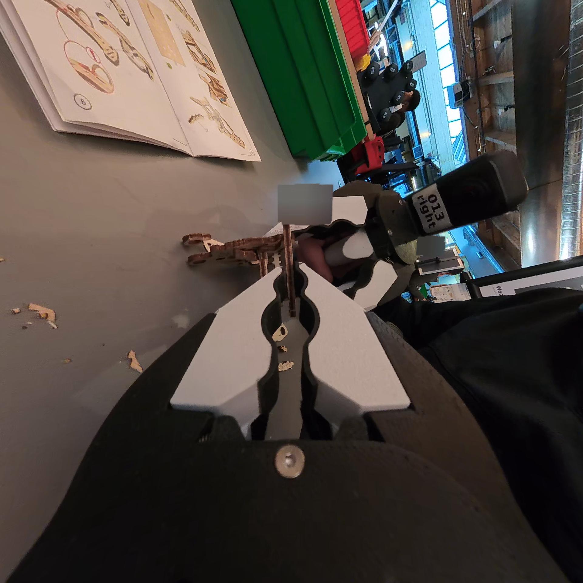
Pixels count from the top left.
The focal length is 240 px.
point x=11, y=190 depth estimate: 94 mm
camera-nearest of point x=29, y=5 and point x=17, y=536: Point x=17, y=536
deeper object, point x=476, y=197 vs point x=400, y=234: Point x=400, y=234
deeper of point x=9, y=278 and point x=374, y=279: Point x=374, y=279
point x=17, y=536 to point x=476, y=197 dist: 287 mm
